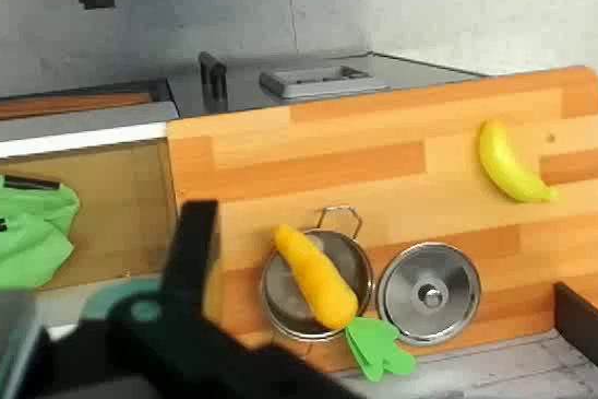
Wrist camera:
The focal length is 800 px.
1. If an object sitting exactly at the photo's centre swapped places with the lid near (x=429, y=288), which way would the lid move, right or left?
left
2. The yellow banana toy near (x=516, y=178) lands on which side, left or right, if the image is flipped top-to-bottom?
right
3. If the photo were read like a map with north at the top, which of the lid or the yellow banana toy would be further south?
the lid
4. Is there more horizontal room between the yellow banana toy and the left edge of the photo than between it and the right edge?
yes
